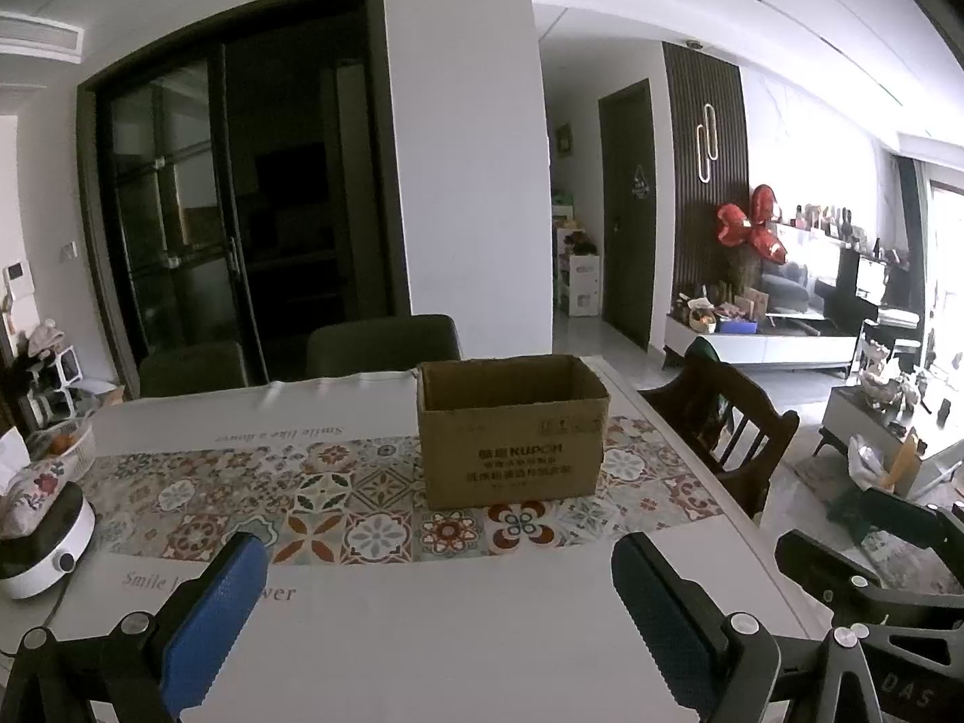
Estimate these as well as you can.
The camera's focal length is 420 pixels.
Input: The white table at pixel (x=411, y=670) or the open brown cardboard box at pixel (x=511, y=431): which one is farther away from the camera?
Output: open brown cardboard box
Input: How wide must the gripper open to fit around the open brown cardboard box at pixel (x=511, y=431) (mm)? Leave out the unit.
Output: 226
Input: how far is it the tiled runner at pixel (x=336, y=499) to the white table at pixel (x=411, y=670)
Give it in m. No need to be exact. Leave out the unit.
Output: 0.29
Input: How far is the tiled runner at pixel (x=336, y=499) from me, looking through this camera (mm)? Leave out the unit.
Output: 582
